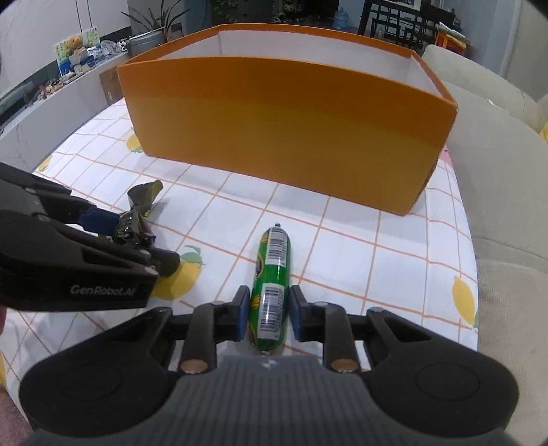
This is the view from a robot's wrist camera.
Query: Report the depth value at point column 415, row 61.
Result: Approximately 22.0 cm
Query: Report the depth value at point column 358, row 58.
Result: Approximately 27.2 cm
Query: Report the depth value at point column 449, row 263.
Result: Approximately 17.5 cm
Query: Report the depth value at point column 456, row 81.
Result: Approximately 56.7 cm
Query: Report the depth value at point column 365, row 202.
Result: Approximately 20.8 cm
